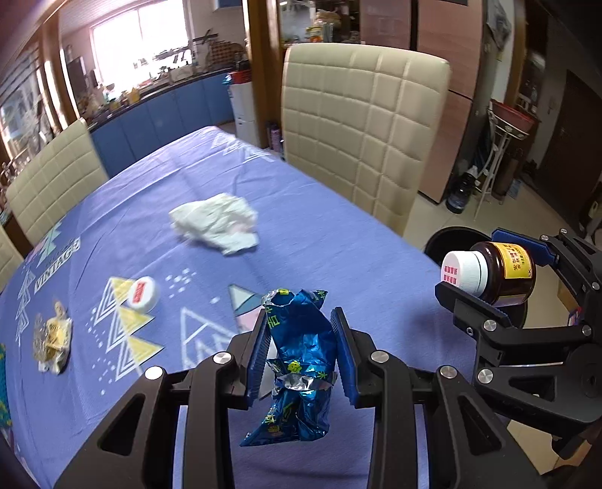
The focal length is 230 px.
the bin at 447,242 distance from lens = 35.8 centimeters
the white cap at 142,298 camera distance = 19.5 centimeters
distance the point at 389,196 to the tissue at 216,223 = 33.9 centimeters
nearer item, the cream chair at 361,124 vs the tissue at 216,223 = The tissue
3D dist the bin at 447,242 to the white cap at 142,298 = 46.4 centimeters
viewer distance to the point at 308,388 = 8.4 centimeters
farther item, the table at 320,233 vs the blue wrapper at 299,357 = The table
